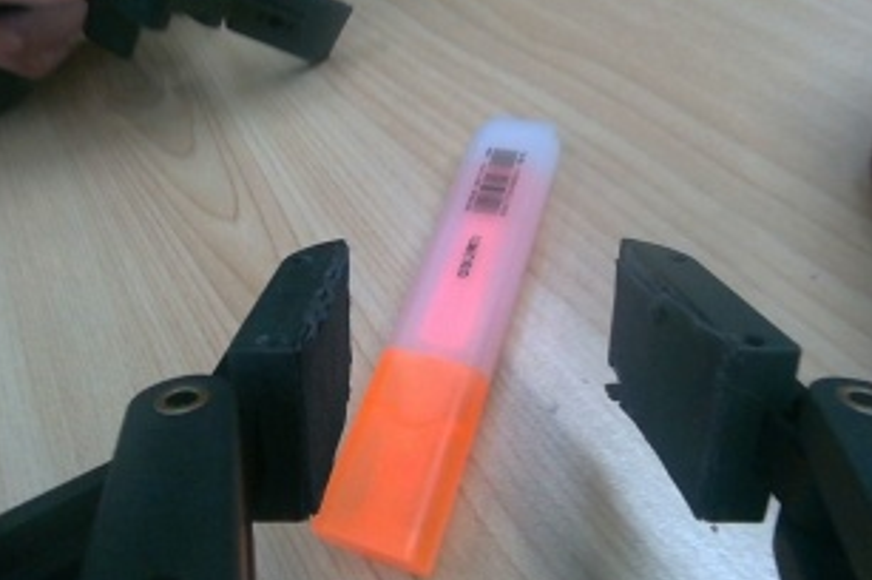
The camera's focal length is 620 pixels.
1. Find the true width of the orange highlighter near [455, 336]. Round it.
roughly 2 cm
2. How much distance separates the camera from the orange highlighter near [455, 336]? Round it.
Somewhere near 14 cm.
